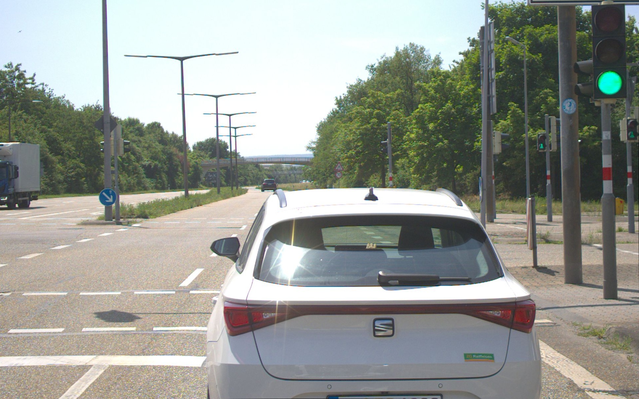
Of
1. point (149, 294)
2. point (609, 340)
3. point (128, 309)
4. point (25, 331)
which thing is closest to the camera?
point (609, 340)

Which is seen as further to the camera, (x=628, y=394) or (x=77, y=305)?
(x=77, y=305)

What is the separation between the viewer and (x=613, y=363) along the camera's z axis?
919 cm

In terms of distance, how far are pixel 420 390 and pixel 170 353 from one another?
523 cm

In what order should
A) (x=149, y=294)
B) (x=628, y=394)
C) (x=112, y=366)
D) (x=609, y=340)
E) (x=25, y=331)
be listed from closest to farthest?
(x=628, y=394) → (x=112, y=366) → (x=609, y=340) → (x=25, y=331) → (x=149, y=294)

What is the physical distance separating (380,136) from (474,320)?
6584 centimetres

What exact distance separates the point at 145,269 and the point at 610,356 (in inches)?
422

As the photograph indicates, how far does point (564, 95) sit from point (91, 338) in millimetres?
49699

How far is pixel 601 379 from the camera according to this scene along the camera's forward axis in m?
8.52

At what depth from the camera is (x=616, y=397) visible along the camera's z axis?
787 cm

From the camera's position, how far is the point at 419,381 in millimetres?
4959

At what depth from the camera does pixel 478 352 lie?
16.7 feet

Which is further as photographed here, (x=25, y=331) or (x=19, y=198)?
(x=19, y=198)

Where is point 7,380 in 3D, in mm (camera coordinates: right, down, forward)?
(-2335, 1384, 8588)

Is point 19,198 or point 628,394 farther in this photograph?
point 19,198

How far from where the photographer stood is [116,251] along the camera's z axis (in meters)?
23.5

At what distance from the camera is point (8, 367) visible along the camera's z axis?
9.23m

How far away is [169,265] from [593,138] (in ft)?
134

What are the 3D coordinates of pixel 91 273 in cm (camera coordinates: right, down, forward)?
(-360, 123, 1821)

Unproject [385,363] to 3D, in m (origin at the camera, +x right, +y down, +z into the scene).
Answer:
(0.30, 0.73, 5.00)

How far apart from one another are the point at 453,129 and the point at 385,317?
59.5 meters

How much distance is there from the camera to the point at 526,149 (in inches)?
2329

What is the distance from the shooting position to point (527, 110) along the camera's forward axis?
2273 inches
